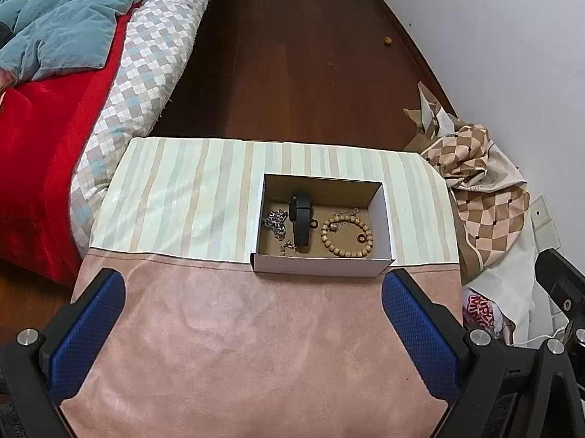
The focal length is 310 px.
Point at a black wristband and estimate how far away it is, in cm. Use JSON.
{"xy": [300, 221], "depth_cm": 41.3}
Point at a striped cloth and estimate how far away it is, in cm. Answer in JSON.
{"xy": [188, 190], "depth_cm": 49.2}
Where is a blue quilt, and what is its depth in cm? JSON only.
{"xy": [66, 22], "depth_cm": 61.8}
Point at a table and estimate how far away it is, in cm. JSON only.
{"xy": [250, 369], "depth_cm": 33.9}
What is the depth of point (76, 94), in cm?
56.2
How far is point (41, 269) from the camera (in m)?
0.569
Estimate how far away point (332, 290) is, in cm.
39.8
